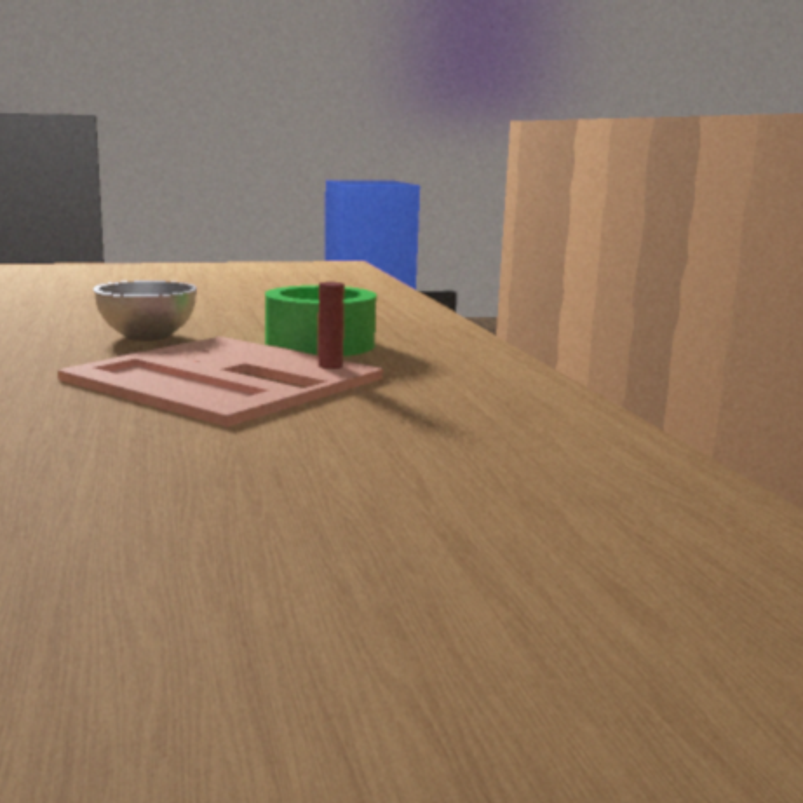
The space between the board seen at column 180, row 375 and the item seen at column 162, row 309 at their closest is 35 mm.
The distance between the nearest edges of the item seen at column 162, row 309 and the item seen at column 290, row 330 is 68 mm.
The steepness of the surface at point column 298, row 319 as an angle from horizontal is 90 deg.
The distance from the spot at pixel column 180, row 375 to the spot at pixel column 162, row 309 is 125 mm.
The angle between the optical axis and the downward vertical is 74 deg.
